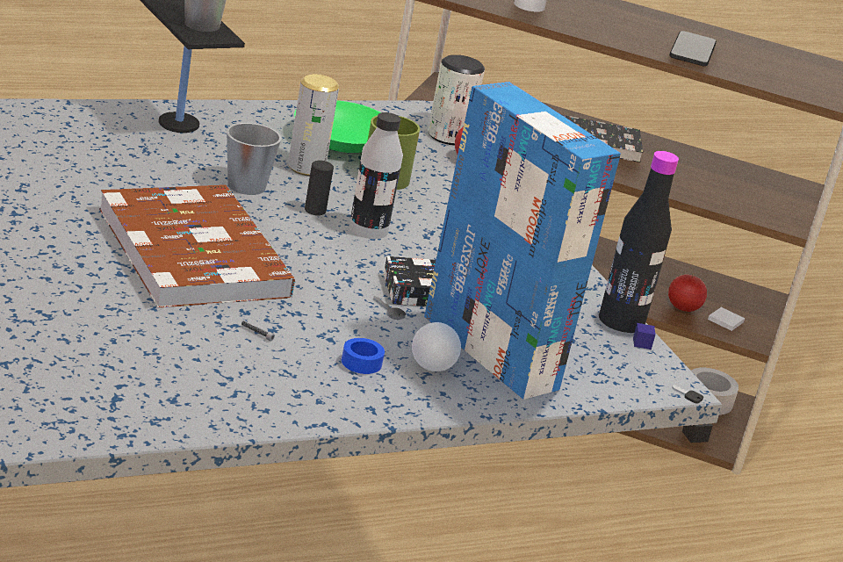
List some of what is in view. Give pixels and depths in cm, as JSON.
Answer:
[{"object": "bolt", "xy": [258, 330], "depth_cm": 193.0}, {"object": "ball", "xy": [436, 347], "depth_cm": 189.7}]

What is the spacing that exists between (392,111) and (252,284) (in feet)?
2.21

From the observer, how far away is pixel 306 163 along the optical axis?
2.32 metres

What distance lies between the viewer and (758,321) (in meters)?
3.35

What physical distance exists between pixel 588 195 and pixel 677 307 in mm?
1559

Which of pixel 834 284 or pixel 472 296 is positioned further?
pixel 834 284

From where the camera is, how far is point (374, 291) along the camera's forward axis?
2074 mm

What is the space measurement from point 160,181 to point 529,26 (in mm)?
1095

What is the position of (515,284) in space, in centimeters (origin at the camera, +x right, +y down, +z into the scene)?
(10.6, 0.4, 189.1)

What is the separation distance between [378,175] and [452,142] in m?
0.38

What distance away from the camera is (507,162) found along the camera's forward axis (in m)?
1.87

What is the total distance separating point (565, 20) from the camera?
124.78 inches

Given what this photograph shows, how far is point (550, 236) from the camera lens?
1.83 metres

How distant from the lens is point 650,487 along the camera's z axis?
10.682 ft

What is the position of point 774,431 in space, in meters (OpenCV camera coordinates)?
(0.745, 0.317, 3.526)

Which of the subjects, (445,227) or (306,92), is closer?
(445,227)

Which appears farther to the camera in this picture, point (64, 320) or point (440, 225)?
point (440, 225)

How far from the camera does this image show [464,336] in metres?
1.98
